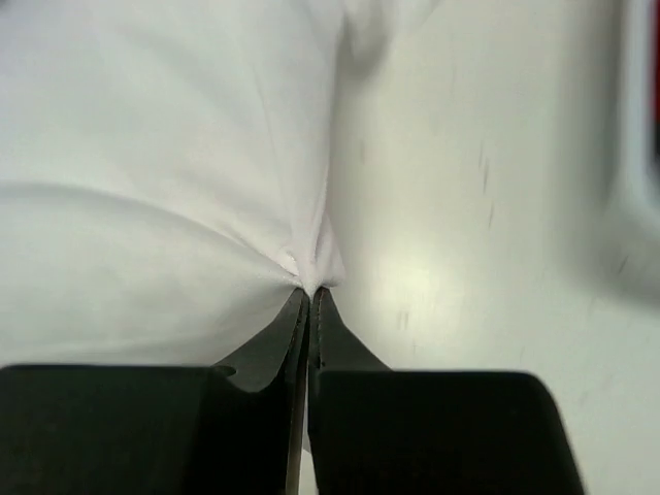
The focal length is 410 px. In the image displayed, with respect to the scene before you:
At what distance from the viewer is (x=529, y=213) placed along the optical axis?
34.0cm

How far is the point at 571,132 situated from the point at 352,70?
8.35 inches

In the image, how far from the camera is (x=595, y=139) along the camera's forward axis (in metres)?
0.349

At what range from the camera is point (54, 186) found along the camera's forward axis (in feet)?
1.239

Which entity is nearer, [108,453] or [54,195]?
[108,453]

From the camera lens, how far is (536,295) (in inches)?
12.69

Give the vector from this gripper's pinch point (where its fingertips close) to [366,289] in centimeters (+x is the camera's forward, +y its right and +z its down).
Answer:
(19.3, 3.7, 1.3)

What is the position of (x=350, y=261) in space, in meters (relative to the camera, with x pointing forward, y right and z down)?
(0.351, 0.017, 0.007)

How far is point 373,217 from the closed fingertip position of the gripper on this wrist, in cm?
22.0

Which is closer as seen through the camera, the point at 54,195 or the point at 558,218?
the point at 558,218

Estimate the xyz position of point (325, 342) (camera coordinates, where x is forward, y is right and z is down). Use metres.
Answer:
(0.093, -0.001, 0.020)

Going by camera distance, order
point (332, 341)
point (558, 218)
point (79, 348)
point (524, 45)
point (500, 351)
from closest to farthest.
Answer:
point (332, 341)
point (500, 351)
point (558, 218)
point (79, 348)
point (524, 45)

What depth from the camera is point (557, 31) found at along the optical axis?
1.258 ft

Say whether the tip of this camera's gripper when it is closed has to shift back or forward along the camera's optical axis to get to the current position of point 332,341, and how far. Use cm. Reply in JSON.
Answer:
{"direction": "back", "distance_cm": 5.6}

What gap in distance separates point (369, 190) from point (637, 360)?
0.248 metres

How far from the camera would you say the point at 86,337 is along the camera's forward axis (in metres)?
0.361

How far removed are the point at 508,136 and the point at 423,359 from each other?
212mm

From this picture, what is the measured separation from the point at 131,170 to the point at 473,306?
33.1 cm

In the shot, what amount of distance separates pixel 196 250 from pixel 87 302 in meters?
0.112

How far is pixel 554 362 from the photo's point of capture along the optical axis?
307 millimetres

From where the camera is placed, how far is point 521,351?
1.027ft

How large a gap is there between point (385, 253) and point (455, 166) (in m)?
0.102

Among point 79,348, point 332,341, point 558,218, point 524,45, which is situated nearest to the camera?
point 332,341

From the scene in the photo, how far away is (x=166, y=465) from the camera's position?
0.096ft

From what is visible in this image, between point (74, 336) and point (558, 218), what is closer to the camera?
point (558, 218)

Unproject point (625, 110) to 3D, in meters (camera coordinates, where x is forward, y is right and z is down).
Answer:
(0.247, 0.183, -0.089)

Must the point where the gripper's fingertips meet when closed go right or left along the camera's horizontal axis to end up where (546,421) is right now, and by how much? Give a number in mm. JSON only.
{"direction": "right", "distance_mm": 23}
